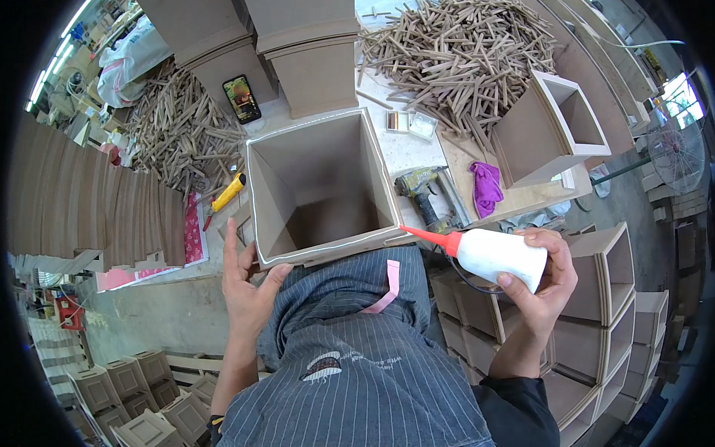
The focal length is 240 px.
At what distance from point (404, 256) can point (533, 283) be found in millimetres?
382

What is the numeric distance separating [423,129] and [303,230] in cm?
44.0

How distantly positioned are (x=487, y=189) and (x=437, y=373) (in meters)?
0.506

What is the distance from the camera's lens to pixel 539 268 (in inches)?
7.09

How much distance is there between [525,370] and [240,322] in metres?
0.420

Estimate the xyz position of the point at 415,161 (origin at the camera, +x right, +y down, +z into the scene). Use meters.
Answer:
(0.159, -0.171, 0.623)

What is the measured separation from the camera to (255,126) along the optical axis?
634 millimetres

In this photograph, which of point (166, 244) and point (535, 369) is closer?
point (535, 369)

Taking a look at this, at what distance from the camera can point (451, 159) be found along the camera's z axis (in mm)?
618

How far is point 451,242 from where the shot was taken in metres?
0.252

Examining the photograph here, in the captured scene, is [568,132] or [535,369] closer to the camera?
[535,369]

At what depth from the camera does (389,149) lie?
0.627m

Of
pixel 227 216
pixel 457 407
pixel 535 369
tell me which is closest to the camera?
pixel 457 407

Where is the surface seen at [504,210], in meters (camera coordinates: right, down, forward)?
(0.418, -0.036, 0.582)

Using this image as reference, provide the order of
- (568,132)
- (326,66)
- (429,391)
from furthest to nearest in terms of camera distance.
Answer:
(326,66)
(568,132)
(429,391)

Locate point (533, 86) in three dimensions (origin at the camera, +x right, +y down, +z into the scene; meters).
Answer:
(0.413, -0.324, 0.371)

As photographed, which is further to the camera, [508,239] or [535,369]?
[535,369]

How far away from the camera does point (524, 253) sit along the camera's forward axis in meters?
0.189

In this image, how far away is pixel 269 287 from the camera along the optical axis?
0.282 m

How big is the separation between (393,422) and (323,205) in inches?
20.18

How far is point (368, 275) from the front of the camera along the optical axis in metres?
0.542

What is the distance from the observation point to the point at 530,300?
0.182 metres

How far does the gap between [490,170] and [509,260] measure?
0.481m
